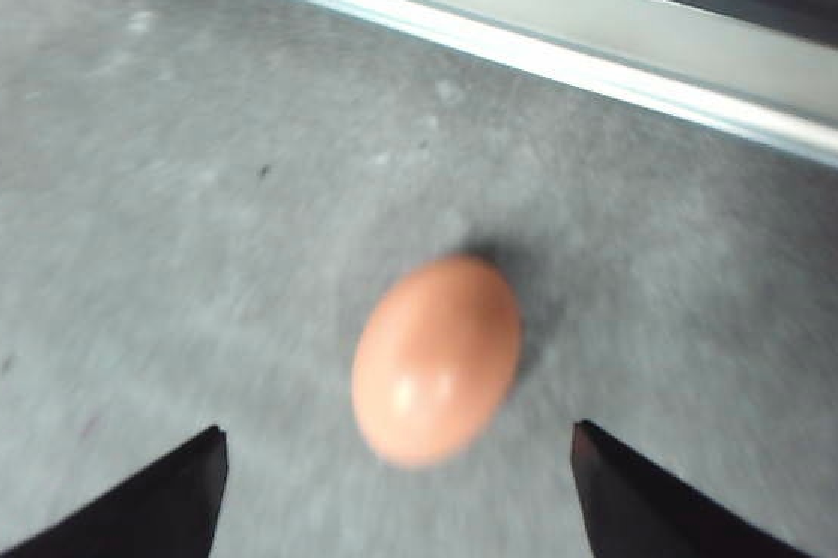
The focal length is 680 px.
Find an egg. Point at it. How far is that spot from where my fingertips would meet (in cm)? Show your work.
Where the fingertips would meet: pixel (404, 444), depth ≈ 12.3 cm
Egg: pixel (438, 348), depth ≈ 17.9 cm
Forward = object depth - fingertip depth = 17.9 - 12.3 = 5.6 cm
Right of the fingertips ≈ 1.0 cm
Down from the fingertips ≈ -1.2 cm
Distance = √(forward² + right² + down²) = √(5.6² + 1.0² + (-1.2)²) = 5.8 cm
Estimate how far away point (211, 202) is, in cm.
24.1
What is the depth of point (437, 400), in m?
0.18
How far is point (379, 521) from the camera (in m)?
0.21
